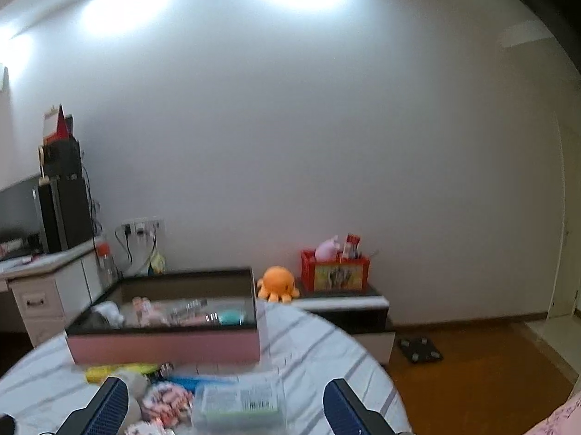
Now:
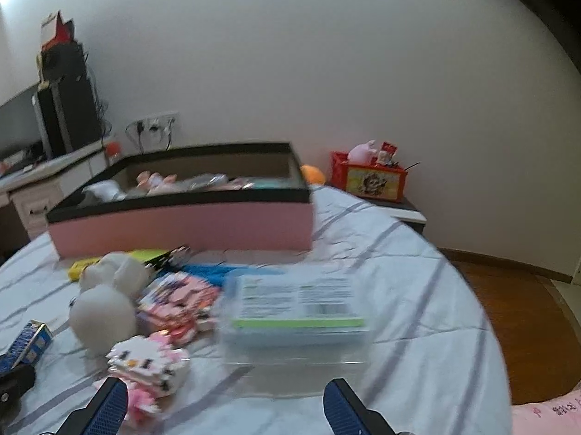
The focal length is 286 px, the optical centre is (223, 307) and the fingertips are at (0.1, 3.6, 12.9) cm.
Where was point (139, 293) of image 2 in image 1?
[142, 396]
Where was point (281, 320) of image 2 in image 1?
[229, 412]
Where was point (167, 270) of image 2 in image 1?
[159, 380]
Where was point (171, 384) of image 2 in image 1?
out of view
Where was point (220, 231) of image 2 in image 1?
[194, 351]
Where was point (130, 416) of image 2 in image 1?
out of view
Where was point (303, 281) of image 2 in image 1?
[244, 388]
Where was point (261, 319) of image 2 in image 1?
[217, 411]
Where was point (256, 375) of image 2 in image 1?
out of view
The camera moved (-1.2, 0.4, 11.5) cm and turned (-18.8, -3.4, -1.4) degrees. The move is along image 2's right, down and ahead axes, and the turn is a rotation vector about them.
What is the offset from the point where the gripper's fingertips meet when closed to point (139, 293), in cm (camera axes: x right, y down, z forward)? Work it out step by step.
Match in image 1: (142, 396)
Lens distortion: too large to triangulate
Depth ≈ 19.0 cm
Right of the camera ≈ -5.8 cm
Down from the camera ≈ -0.9 cm
From the fingertips = (right, down, depth) − fingertips = (-5.8, -0.9, 19.0) − (0.1, 3.6, 12.9) = (-5.9, -4.5, 6.1) cm
Between the fingers? no
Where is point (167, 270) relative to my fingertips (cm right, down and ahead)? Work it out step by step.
Match in image 1: (159, 380)
Lens distortion: too large to triangulate
Depth ≈ 22.2 cm
Right of the camera = (x − centre x) × depth / focal length = (167 − 223) × 22.2 / 286 = -4.3 cm
Down from the camera = (y − centre y) × depth / focal length = (270 − 307) × 22.2 / 286 = -2.9 cm
From the fingertips = (right, down, depth) − fingertips = (-4.3, -2.9, 22.2) − (0.1, 3.6, 12.9) = (-4.4, -6.5, 9.3) cm
Between the fingers? no
